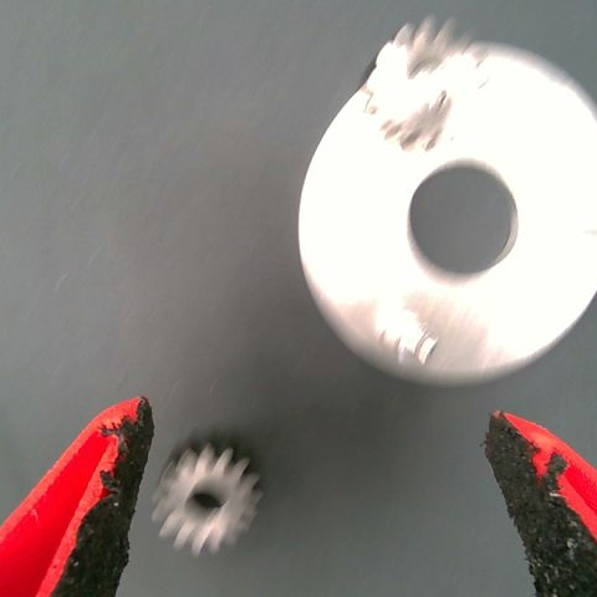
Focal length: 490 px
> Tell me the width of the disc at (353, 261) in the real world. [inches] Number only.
5.3
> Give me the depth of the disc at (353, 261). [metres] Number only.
0.202
